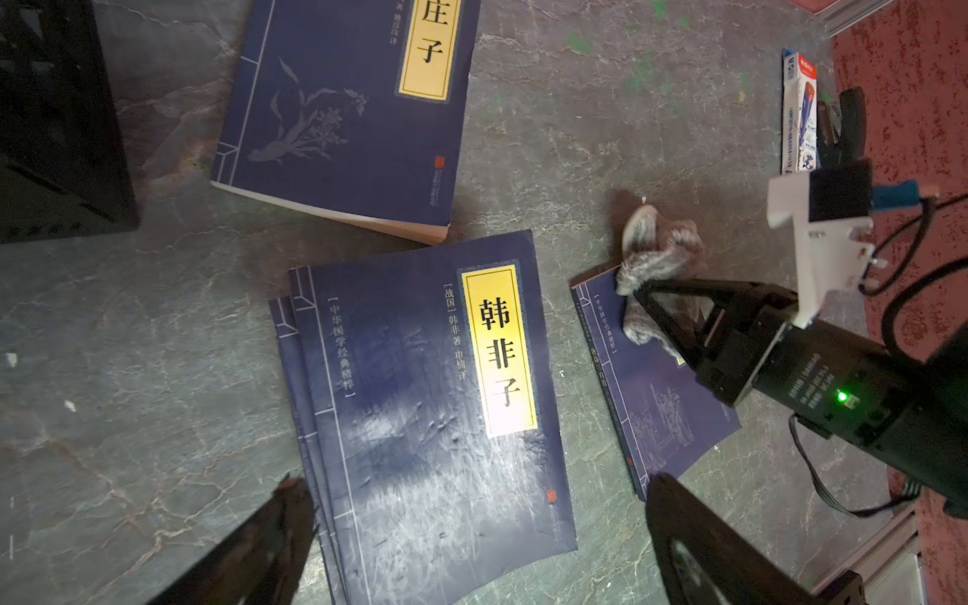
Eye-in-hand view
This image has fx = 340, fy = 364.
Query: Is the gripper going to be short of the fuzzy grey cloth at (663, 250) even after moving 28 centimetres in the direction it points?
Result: no
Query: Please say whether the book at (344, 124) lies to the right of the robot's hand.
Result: no
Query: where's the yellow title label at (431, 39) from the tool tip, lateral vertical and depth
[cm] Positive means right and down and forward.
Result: -3.2, -13.1, 21.0
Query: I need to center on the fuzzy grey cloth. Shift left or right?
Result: right
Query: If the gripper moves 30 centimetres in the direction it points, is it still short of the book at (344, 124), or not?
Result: no
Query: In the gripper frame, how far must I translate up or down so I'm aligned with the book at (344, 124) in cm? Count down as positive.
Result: -8.4
